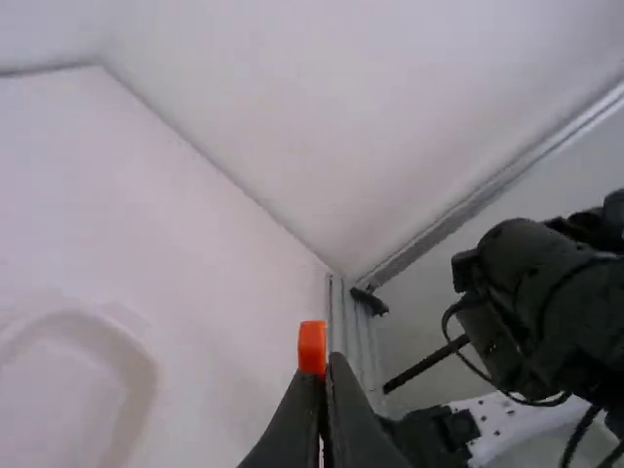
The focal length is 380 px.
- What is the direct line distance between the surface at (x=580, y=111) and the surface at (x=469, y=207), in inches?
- 11.8 inches
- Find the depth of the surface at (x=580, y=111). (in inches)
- 31.8 inches
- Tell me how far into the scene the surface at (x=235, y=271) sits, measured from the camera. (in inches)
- 26.2 inches
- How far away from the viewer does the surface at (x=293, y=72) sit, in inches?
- 31.2 inches
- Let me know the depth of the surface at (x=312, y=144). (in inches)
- 33.8 inches
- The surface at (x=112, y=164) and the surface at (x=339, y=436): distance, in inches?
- 25.4 inches
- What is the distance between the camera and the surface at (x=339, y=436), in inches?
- 2.3 inches
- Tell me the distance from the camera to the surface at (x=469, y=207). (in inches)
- 34.6 inches
